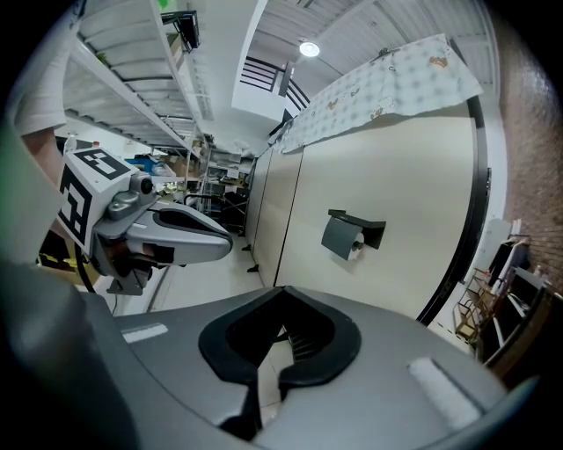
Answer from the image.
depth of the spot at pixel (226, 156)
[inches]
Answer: 129.7 inches
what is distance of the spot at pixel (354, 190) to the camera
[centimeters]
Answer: 48.1 centimeters
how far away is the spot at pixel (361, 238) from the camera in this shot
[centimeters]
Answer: 38.2 centimeters
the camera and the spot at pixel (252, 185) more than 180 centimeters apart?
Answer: yes
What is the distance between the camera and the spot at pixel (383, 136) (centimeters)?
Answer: 35.7 centimeters
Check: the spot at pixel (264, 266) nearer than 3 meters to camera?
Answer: yes
